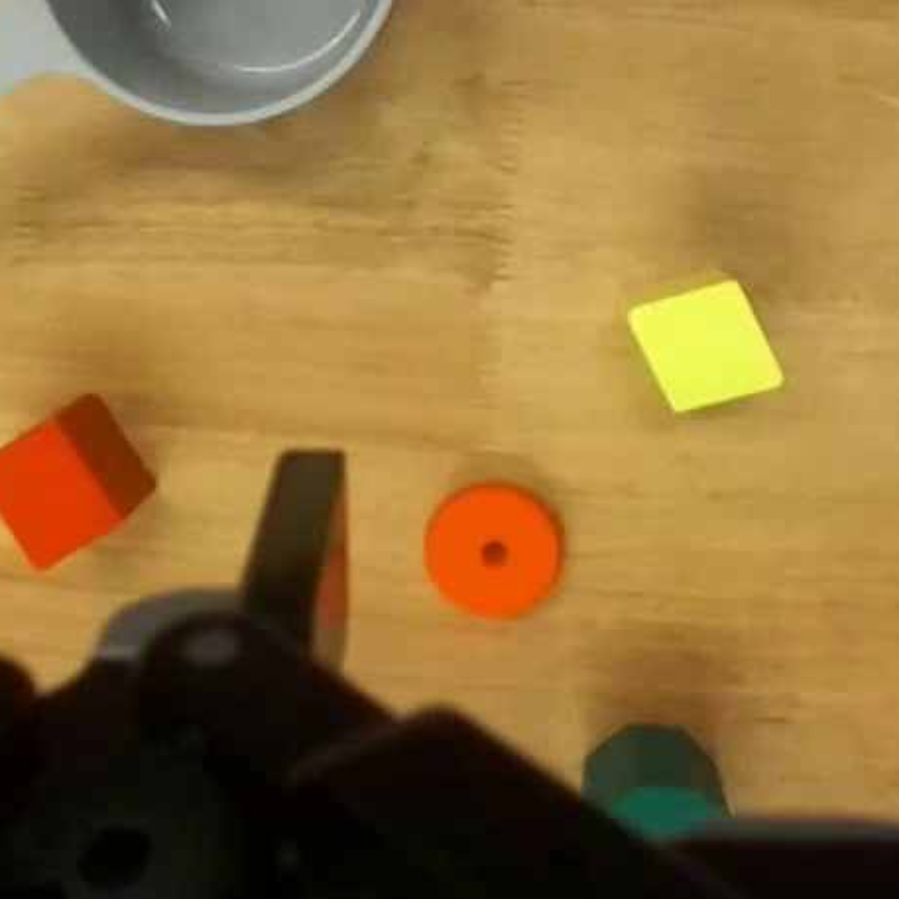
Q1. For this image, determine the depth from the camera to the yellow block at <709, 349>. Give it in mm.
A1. 350 millimetres, roughly.

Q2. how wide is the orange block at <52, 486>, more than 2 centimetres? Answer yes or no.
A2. yes

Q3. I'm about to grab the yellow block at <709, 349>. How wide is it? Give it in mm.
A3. Looks like 30 millimetres.

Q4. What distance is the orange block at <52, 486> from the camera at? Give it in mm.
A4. I'd estimate 366 millimetres.

